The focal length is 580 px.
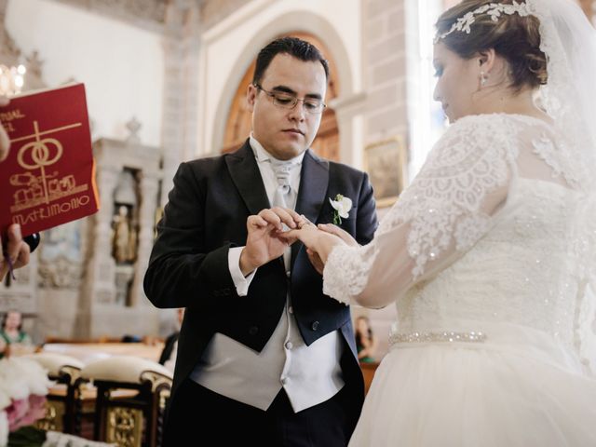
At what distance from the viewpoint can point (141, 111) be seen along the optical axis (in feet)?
36.1

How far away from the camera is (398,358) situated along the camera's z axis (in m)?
1.62

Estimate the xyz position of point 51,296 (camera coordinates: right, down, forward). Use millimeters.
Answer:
(-4144, 1230, 9797)

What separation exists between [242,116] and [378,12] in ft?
11.7

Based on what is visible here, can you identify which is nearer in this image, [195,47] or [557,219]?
[557,219]

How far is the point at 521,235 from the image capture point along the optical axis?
1495 mm

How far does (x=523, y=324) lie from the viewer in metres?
1.50

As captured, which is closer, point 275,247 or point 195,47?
point 275,247

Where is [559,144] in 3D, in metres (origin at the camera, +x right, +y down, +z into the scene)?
(0.71, -0.21, 1.59)

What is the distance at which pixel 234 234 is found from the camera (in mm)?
1850

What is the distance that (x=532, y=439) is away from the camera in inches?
52.9

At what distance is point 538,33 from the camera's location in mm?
1642

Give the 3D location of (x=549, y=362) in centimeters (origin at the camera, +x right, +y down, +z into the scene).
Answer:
(63, 35, 146)

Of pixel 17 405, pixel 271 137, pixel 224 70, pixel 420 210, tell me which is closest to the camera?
pixel 17 405

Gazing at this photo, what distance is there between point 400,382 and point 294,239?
0.49 meters

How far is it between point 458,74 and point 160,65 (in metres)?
10.5

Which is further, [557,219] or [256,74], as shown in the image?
[256,74]

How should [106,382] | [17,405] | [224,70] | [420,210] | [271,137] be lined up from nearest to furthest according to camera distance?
[17,405] → [420,210] → [271,137] → [106,382] → [224,70]

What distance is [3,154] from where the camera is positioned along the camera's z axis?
1.08 meters

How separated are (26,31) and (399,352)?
401 inches

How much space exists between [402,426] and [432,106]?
5.46 m

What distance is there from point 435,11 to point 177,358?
5.94 m

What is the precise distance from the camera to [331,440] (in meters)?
1.78
